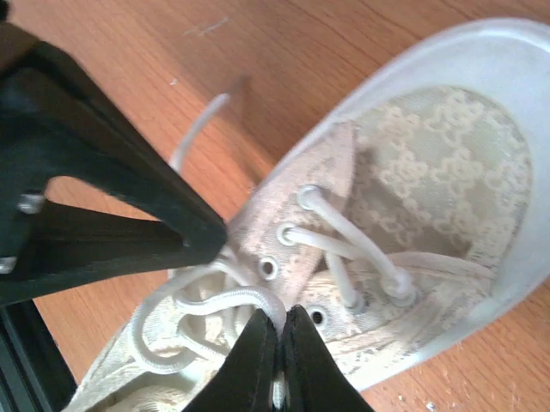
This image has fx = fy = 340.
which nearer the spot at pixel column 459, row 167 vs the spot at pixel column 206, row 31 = the spot at pixel column 459, row 167
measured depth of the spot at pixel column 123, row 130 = 4.0 inches
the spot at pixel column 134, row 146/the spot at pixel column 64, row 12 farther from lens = the spot at pixel column 64, row 12
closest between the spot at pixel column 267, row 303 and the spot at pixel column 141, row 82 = the spot at pixel column 267, row 303
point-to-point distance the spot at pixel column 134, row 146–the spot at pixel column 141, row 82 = 5.9 inches
